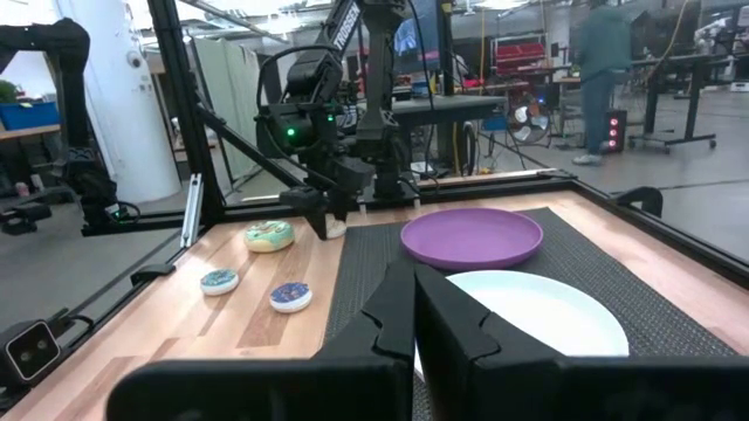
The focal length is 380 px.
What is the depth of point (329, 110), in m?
0.57
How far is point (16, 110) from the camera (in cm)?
272.2
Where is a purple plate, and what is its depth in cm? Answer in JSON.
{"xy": [474, 239], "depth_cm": 56.0}
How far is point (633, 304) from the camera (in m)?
0.39
